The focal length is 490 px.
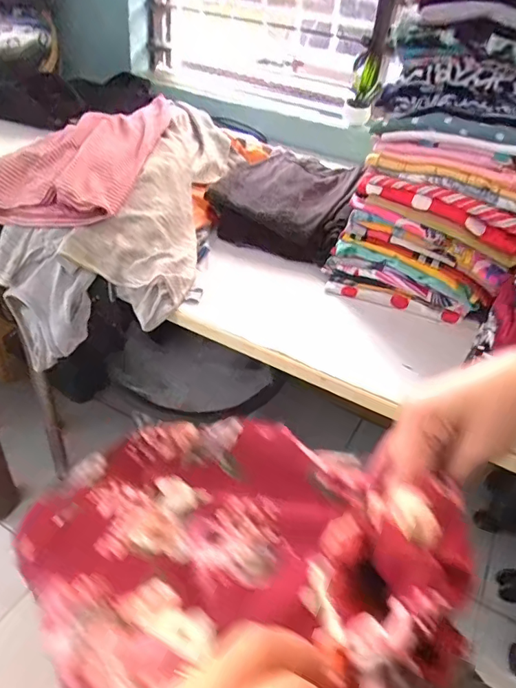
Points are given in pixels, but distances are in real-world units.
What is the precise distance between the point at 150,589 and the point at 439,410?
10.38 inches

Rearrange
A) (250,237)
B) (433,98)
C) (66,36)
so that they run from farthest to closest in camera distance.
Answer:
(66,36) > (250,237) > (433,98)

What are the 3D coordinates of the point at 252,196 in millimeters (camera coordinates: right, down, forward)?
(-7, -211, 702)

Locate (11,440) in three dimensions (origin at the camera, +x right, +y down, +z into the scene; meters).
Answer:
(-0.565, 0.221, 1.123)

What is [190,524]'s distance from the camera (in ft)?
1.28

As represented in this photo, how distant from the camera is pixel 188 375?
3.667 feet

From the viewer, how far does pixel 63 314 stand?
567 mm

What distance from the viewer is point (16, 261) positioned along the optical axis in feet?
1.93

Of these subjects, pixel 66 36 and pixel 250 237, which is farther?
pixel 66 36

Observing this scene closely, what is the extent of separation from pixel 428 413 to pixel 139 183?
0.51m

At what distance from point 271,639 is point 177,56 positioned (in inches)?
55.82

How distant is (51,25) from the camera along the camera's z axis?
1188 millimetres

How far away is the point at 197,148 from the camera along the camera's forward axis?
0.79 m

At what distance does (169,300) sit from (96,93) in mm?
773

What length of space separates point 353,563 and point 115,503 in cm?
29.2

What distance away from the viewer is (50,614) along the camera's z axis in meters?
0.38

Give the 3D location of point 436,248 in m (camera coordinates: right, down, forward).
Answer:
(0.204, -0.110, 0.562)

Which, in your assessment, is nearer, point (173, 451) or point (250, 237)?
point (173, 451)

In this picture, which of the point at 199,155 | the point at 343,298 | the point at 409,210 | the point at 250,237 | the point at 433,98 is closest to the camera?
the point at 433,98

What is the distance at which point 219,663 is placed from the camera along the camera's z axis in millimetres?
184

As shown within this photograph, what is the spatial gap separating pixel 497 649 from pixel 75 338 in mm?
970

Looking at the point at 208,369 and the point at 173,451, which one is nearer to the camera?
the point at 173,451

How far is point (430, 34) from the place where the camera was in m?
0.49
